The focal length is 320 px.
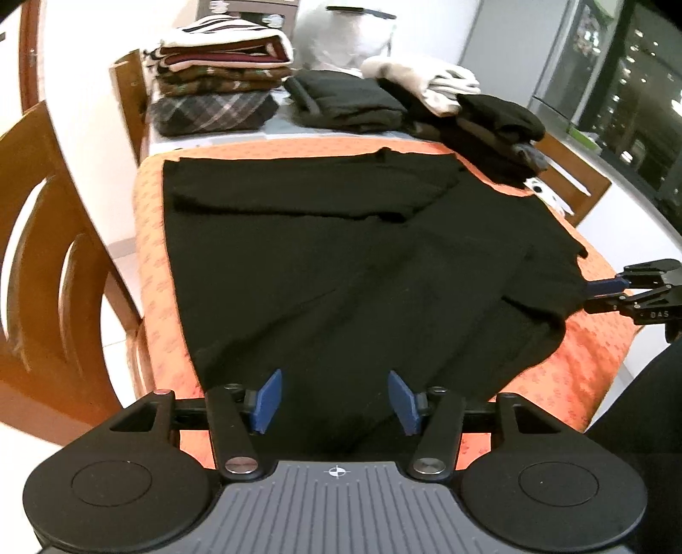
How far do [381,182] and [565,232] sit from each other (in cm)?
40.2

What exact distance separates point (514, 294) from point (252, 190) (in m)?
0.315

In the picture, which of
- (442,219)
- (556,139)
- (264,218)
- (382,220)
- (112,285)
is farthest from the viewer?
(556,139)

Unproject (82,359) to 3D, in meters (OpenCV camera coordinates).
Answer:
(-0.306, 0.075, 0.291)

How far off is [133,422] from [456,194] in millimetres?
508

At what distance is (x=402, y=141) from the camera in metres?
0.609

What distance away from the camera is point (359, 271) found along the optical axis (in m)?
0.286

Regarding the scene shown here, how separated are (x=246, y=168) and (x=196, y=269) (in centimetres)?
17.8

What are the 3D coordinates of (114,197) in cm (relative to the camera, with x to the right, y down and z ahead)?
(-88.4, -39.9, 100.0)

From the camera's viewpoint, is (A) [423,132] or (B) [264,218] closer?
(B) [264,218]

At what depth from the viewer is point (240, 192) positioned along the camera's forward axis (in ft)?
1.055

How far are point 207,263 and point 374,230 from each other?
176 millimetres

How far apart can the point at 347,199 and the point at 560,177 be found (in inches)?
47.10

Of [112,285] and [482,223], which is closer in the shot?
[482,223]

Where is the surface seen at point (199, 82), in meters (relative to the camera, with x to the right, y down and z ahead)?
(-0.206, -0.323, 0.369)

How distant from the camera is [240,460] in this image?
0.062m

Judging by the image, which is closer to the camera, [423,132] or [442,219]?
[442,219]

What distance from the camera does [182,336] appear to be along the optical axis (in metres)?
0.210

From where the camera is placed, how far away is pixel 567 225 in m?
0.570

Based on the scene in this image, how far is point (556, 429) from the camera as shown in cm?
6.4

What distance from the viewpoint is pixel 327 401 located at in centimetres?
19.2

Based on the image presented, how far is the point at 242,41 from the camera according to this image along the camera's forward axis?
0.349 metres

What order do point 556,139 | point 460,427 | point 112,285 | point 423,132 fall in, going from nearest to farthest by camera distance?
point 460,427, point 112,285, point 423,132, point 556,139
